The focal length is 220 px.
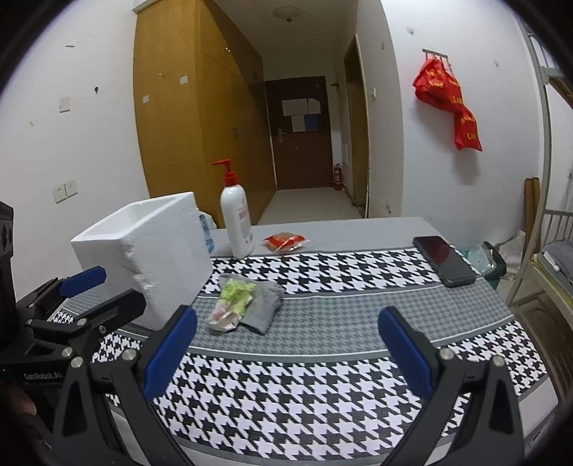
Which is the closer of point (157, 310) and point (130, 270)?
point (130, 270)

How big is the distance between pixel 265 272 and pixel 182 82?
59.28 inches

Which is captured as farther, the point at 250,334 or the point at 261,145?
the point at 261,145

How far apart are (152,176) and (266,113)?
256.5 cm

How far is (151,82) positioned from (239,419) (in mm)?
1895

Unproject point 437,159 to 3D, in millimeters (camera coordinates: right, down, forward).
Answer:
(942, -529, 1063)

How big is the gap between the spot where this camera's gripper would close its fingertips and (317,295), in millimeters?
204

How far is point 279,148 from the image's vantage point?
3.605m

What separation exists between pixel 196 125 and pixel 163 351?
1533 mm

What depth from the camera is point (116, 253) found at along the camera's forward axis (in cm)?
20.6

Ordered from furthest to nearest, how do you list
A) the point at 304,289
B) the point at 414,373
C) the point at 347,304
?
1. the point at 304,289
2. the point at 347,304
3. the point at 414,373

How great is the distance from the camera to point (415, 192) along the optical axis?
1189mm

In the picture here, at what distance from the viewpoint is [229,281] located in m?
0.297

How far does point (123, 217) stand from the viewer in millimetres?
340

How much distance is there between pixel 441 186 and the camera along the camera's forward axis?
1.137m

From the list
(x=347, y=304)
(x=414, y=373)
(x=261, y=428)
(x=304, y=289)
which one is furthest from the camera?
(x=304, y=289)

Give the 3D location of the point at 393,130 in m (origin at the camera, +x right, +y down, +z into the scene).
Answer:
(0.701, -0.748, 1.189)

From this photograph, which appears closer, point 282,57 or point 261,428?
point 261,428

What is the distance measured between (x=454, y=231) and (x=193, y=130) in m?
1.977

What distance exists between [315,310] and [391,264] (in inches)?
6.92

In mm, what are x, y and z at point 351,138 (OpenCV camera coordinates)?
(824, -1341, 2495)

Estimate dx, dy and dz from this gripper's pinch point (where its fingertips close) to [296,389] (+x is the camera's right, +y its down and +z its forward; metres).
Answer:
(0.009, 0.115, 0.064)

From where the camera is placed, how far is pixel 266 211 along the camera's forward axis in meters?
2.973

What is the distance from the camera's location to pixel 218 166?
1.557m

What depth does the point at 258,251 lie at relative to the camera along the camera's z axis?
18.34 inches

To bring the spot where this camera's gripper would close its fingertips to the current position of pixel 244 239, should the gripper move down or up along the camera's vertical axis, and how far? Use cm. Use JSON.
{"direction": "up", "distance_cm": 4.6}

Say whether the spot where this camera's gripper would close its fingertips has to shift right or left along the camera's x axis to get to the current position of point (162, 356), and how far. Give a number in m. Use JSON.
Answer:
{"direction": "left", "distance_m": 0.051}
